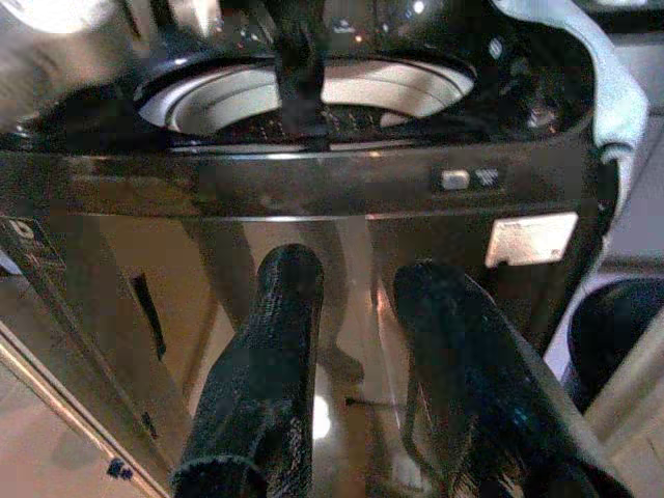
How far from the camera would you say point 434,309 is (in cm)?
8.1

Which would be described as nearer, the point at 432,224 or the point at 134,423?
the point at 432,224

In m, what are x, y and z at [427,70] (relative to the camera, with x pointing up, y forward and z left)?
(0.261, 0.635, -0.146)

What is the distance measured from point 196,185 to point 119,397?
0.40 metres

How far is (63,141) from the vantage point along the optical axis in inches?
13.40

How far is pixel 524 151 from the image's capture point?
0.933 feet

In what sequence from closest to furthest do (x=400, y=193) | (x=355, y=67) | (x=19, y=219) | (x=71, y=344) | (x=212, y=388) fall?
(x=212, y=388) < (x=400, y=193) < (x=19, y=219) < (x=71, y=344) < (x=355, y=67)

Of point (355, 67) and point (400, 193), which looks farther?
point (355, 67)

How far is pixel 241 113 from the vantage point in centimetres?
73.5

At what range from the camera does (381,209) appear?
0.31 metres

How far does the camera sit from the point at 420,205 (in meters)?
0.31

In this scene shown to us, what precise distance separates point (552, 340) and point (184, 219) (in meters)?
0.37

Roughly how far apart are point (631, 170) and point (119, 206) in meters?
0.39

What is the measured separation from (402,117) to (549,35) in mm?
377

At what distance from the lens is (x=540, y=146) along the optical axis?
0.28m

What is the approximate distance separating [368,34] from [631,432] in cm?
56.4

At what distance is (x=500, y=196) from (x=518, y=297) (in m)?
0.11

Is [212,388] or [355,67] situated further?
[355,67]

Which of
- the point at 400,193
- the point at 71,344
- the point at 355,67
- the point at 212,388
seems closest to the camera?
the point at 212,388

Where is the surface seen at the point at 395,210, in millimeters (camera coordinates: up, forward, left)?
(24, 313, -48)

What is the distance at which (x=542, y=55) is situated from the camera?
0.36m

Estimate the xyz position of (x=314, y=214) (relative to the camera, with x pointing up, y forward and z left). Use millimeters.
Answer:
(22, 323, 13)

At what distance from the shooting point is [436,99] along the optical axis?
65.7 centimetres
